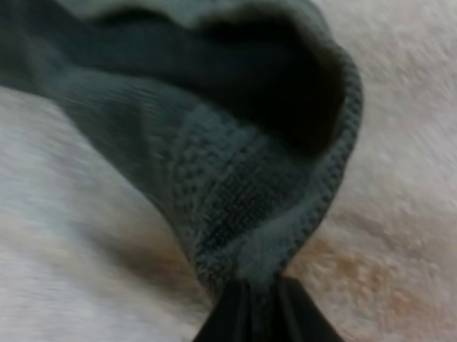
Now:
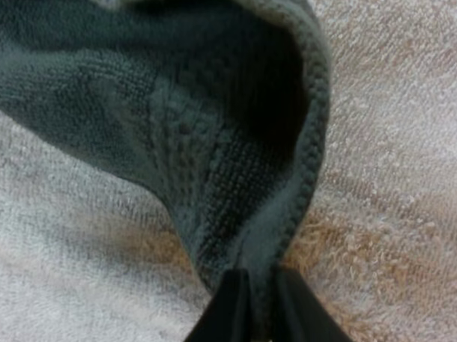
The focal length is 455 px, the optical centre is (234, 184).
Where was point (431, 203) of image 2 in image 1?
[435, 246]
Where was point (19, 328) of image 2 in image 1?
[55, 322]
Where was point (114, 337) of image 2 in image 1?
[141, 339]
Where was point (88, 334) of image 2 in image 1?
[117, 334]
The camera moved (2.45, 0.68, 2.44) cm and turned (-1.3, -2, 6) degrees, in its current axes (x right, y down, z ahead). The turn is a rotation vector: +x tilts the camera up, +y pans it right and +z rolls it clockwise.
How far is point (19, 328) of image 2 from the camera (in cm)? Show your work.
Match in image 1: (55, 322)
Lens distortion: small
With the camera's turn undone = (55, 322) rotated by (1.3, 2, -6) degrees = (89, 326)
Parallax in x = 89 − 19 = 70 px
Pixels from centre = 89 − 234 = -145 px
Depth = (focal length × move right − pixels from centre × move ahead) / parallax = (455 × 2.45 − (-145) × 2.44) / 70 = (1114.75 − (-353.8)) / 70 = 1468.55 / 70 = 21.0 cm
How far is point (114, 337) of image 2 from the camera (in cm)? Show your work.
Match in image 1: (141, 339)
Lens distortion: small
With the camera's turn undone = (141, 339) rotated by (1.3, 2, -6) degrees = (174, 335)
Parallax in x = 174 − 114 = 60 px
Pixels from centre = 174 − 234 = -60 px
Depth = (focal length × move right − pixels from centre × move ahead) / parallax = (455 × 2.45 − (-60) × 2.44) / 60 = (1114.75 − (-146.4)) / 60 = 1261.15 / 60 = 21.0 cm
